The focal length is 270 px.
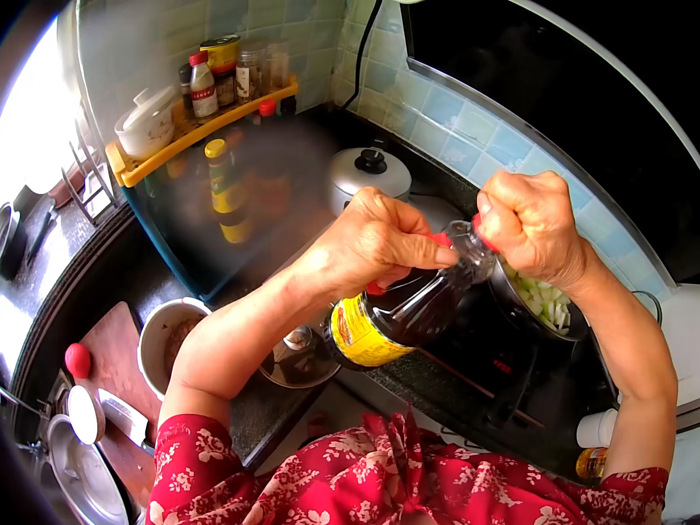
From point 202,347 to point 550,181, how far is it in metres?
0.306

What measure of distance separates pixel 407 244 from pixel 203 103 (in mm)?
425

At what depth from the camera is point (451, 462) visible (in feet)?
0.576

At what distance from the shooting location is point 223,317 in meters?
0.215

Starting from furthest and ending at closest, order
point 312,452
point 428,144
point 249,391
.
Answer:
point 428,144 → point 249,391 → point 312,452

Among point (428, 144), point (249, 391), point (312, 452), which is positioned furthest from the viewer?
point (428, 144)

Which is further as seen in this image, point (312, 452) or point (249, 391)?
point (249, 391)

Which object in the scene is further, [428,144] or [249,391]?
[428,144]

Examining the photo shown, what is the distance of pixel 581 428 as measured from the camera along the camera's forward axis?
0.419 meters

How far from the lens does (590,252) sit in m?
0.148

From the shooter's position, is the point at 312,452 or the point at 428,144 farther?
the point at 428,144

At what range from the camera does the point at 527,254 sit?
14.0cm

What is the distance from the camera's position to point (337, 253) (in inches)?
6.90

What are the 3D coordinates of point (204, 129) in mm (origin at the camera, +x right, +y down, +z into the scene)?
(-237, -207, 342)

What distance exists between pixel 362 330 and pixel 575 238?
0.665 ft

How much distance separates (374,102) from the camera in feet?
2.293

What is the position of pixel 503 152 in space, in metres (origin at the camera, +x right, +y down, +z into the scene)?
(0.373, -0.279, 0.550)

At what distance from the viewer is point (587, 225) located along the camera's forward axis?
1.611ft

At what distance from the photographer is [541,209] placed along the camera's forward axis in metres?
0.126

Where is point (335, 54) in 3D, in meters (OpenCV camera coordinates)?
(-0.067, -0.614, 0.622)

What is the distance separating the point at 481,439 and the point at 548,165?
650mm

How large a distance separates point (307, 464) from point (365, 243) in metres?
0.186

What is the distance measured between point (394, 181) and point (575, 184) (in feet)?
1.487
